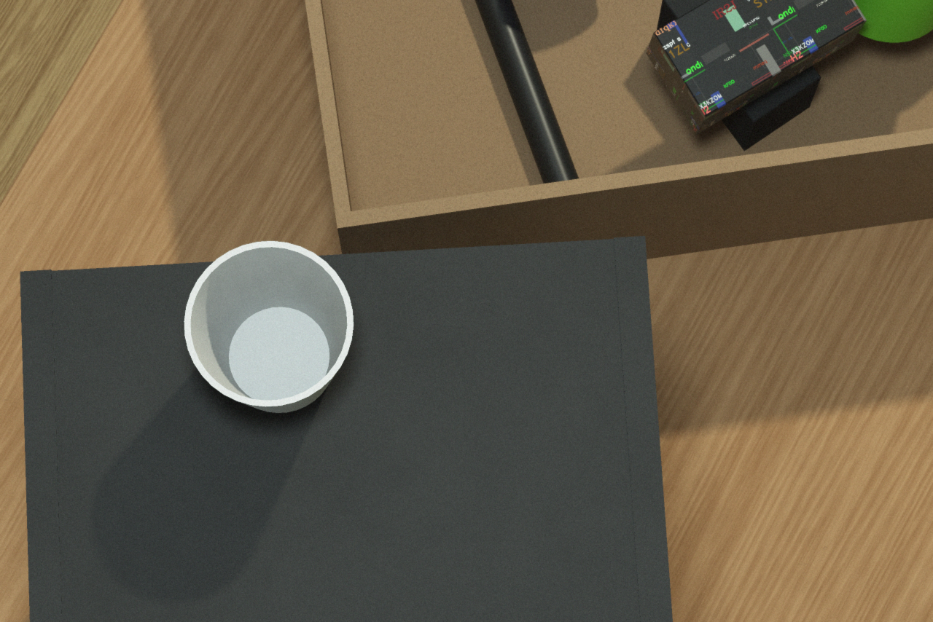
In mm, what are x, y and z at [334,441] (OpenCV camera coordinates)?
(-67, 66, 1567)

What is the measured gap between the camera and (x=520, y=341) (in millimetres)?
1577

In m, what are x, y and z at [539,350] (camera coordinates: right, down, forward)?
(0.037, 0.020, 1.576)

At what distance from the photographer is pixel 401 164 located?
7.294 ft

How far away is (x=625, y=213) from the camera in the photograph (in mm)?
2067

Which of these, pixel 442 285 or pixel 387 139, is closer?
pixel 442 285

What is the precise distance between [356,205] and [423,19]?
14.6cm

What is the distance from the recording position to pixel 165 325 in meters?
1.58

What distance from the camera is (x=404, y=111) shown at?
2232 mm

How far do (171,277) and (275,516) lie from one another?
0.13m

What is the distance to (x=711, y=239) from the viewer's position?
2.18 metres

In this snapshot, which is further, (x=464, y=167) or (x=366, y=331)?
(x=464, y=167)

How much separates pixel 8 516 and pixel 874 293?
0.63 m

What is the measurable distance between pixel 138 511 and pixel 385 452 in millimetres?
127

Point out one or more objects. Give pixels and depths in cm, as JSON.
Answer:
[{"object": "box", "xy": [746, 50], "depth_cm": 205.0}]

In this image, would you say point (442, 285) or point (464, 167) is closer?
point (442, 285)

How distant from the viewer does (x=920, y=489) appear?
2.18 m

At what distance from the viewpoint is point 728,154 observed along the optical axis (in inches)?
87.57
